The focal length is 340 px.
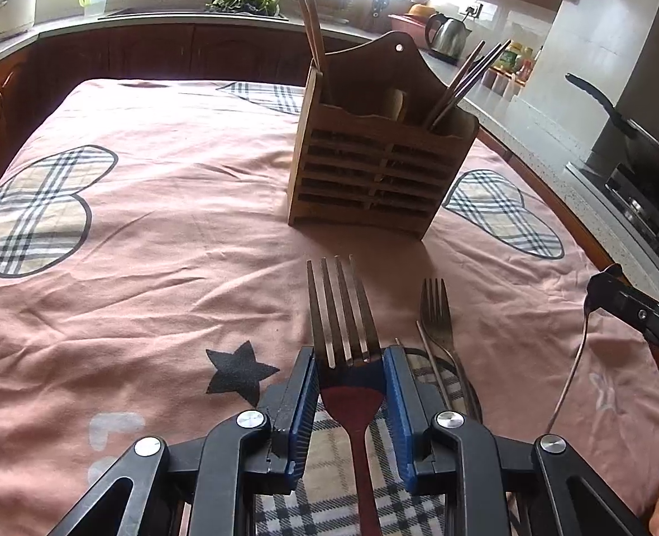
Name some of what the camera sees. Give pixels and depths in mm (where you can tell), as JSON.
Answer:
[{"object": "fork", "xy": [344, 318]}, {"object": "cloth", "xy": [142, 259], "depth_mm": 240}, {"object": "slatted wooden holder", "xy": [379, 170], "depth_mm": 286}]

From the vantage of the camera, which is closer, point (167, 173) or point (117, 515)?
point (117, 515)

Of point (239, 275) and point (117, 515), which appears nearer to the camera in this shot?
point (117, 515)

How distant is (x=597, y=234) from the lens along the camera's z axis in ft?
1.436

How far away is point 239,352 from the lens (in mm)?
211

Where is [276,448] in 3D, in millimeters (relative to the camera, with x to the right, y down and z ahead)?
(-13, 43, 74)

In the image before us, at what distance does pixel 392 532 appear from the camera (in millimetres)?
151

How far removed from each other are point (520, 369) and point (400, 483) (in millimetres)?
150

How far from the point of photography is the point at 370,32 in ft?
4.709

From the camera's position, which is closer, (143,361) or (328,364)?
(328,364)

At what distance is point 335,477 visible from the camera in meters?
0.172

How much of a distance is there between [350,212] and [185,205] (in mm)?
153

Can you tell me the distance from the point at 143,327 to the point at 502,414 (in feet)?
0.865

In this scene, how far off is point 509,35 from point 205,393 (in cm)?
168.6

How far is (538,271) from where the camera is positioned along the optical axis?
35.9 centimetres

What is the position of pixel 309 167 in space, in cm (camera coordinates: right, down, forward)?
(-1.8, -8.3, 27.9)

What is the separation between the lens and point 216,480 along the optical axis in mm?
59

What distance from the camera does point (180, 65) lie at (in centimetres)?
110.0
